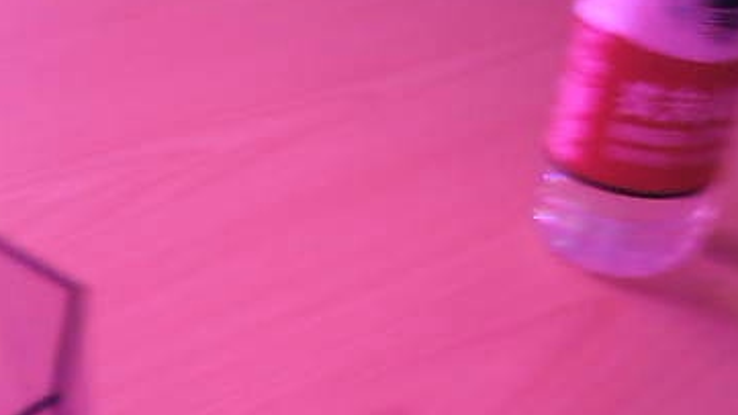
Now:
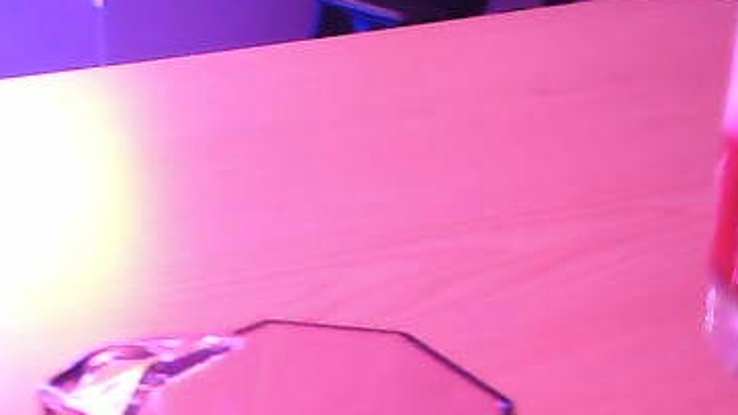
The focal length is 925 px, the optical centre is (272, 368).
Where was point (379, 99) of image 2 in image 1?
[82, 3]
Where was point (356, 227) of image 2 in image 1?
[52, 140]
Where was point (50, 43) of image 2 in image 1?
out of view
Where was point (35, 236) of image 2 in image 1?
out of view
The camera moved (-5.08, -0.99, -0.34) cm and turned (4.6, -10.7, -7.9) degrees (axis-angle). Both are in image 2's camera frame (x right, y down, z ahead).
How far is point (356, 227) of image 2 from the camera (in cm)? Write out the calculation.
Match in image 1: (52, 140)
Lens distortion: small
Corrected for the turn = (52, 140) rotated by (-4.6, 10.7, 7.9) degrees = (257, 207)
Shift in x = 257 - 356 = -99 px
Pixels from centre = 257 - 272 = -15 px
Depth = (focal length * move right - pixels from centre * move ahead) / shift = (925 * (-5.08) - (-15) * (-0.34)) / (-99) = (-4699 - 5.1) / (-99) = -4704.1 / (-99) = 47.5 cm
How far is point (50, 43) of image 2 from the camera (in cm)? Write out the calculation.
Match in image 1: out of view, so can't triangulate
Estimated depth ~ 177.2 cm
